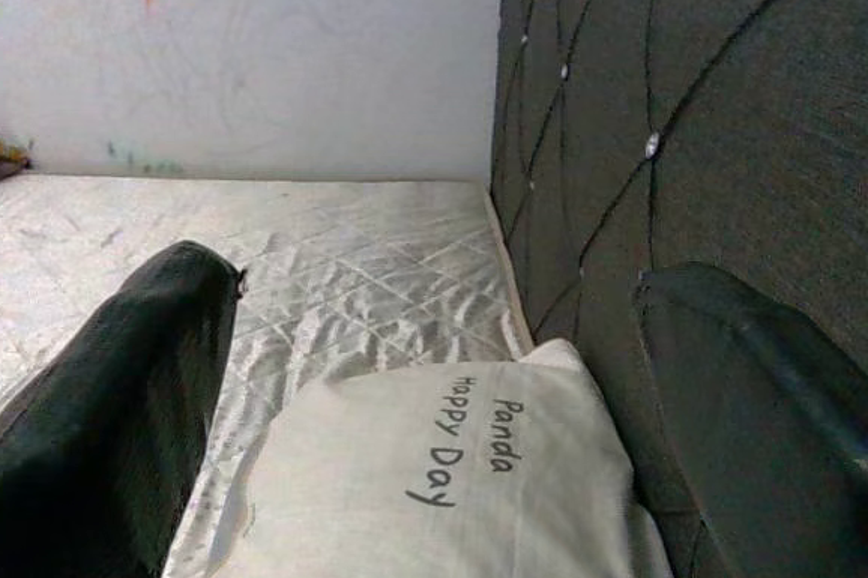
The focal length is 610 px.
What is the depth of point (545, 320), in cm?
74.1
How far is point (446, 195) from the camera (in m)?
1.22
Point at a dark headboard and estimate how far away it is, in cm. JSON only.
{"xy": [682, 113], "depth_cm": 39.7}
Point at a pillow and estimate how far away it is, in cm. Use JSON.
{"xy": [433, 488], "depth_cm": 40.3}
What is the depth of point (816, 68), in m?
0.28
